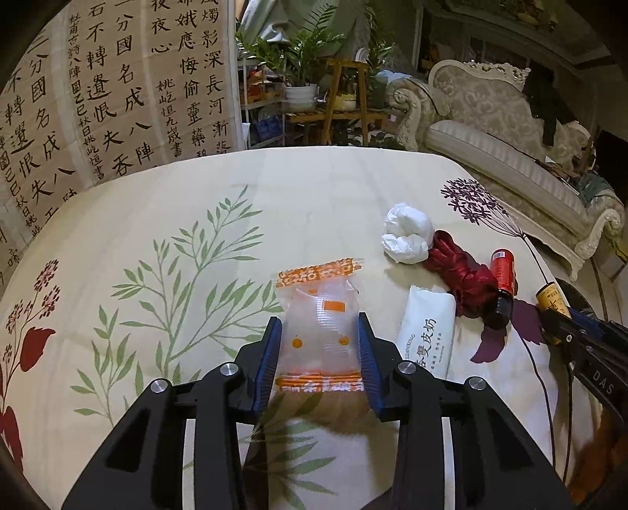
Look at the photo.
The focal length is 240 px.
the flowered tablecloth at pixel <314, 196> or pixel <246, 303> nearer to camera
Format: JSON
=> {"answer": "pixel <246, 303>"}
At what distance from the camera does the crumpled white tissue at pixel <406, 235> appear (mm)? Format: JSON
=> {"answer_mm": 163}
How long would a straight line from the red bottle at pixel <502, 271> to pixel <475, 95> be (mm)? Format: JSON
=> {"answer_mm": 2090}
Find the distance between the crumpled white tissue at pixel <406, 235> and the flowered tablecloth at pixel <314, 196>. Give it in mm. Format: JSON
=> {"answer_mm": 110}
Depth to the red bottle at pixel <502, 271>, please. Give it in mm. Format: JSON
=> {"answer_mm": 148}
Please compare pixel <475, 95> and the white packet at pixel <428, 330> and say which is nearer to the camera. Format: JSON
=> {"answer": "white packet at pixel <428, 330>"}
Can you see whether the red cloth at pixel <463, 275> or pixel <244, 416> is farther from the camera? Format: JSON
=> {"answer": "red cloth at pixel <463, 275>"}
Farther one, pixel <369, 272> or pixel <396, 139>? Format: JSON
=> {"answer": "pixel <396, 139>"}
